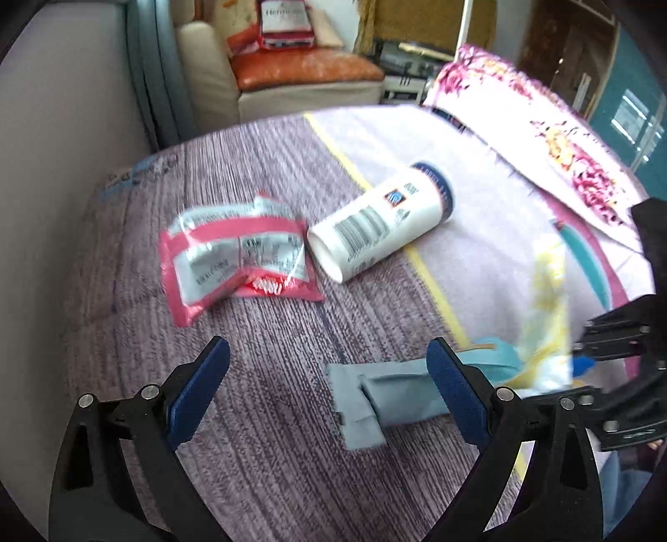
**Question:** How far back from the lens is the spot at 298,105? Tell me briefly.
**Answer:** Its depth is about 33.7 inches.

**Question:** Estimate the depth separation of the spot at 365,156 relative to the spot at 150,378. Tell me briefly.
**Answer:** Approximately 5.3 inches.

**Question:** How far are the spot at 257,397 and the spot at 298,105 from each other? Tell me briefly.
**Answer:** Close to 40.5 inches.

